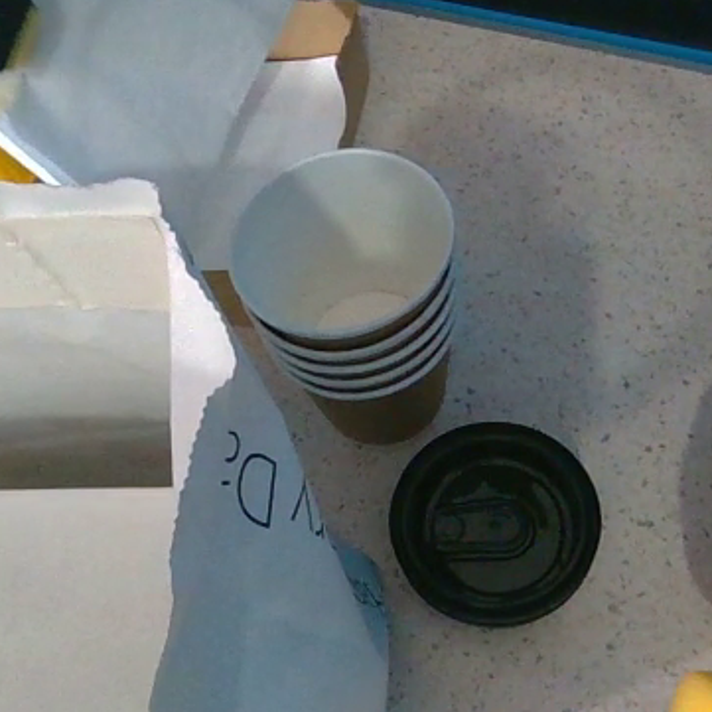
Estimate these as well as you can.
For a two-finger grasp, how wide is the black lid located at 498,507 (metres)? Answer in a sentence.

The breadth of the black lid located at 498,507 is about 0.088 metres.

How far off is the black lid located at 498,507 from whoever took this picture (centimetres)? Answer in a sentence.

The depth of the black lid located at 498,507 is 35.3 centimetres.

